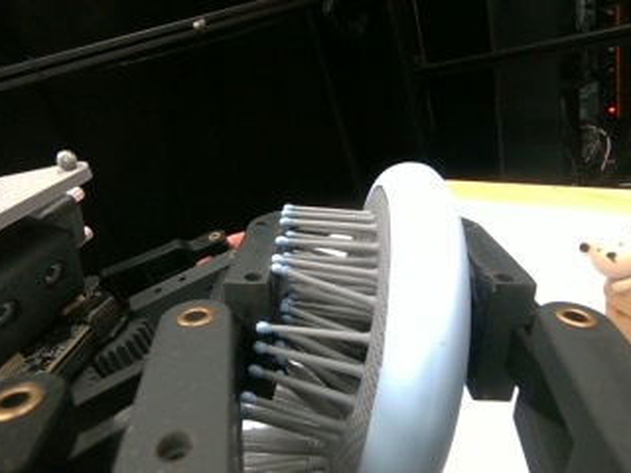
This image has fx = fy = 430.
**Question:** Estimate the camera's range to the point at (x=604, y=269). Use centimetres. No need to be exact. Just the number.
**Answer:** 22

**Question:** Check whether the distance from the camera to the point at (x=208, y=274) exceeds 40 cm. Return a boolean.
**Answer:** false

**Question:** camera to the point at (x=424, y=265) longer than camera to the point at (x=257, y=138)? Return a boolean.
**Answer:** false

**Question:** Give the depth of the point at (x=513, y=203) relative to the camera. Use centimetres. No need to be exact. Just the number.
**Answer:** 50

